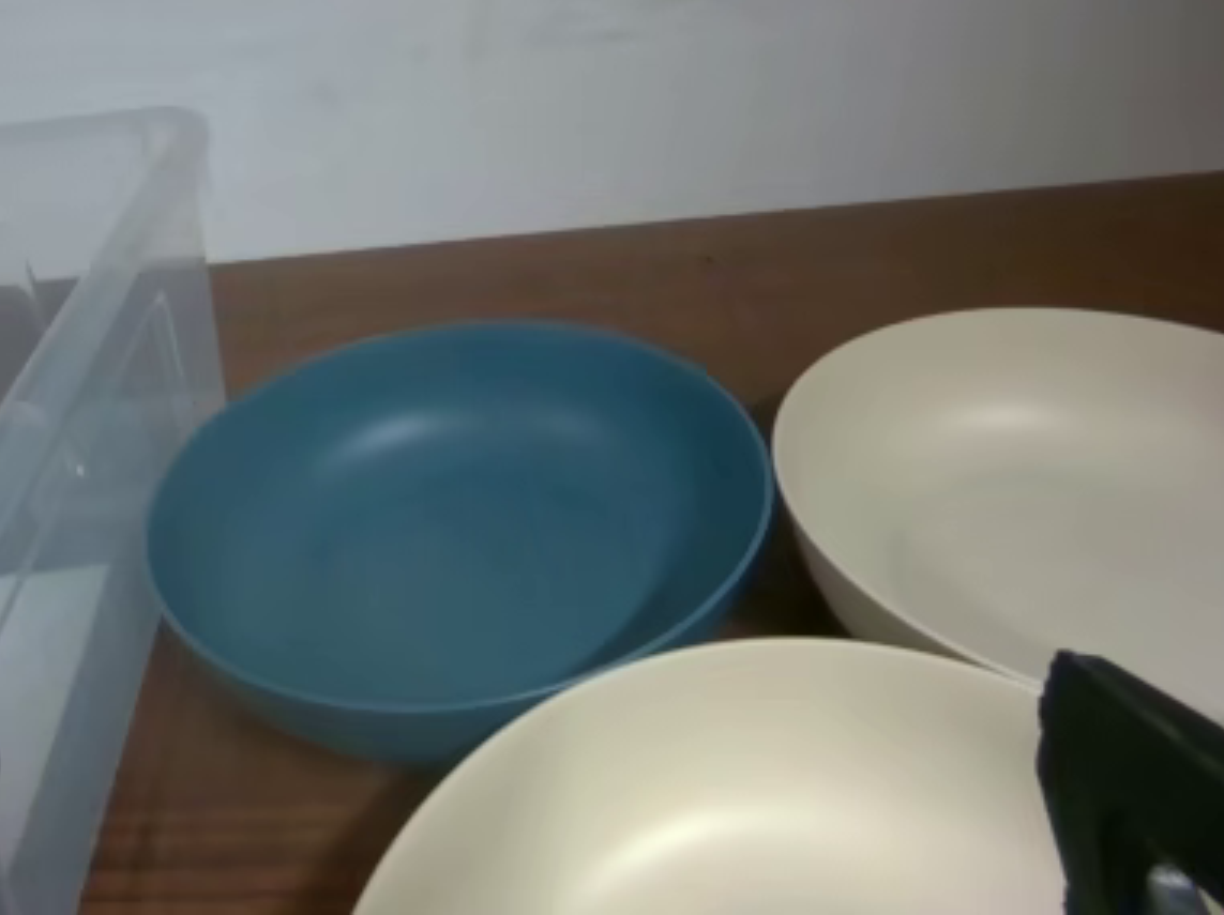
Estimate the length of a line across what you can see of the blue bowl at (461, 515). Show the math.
Physical size: about 19.3 cm
Edges: (195, 650), (726, 391)
Apparent size = sqrt((726 - 195)^2 + (650 - 391)^2) = 591 px
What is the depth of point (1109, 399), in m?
0.384
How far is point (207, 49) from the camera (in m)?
0.568
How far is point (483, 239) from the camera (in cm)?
62.1
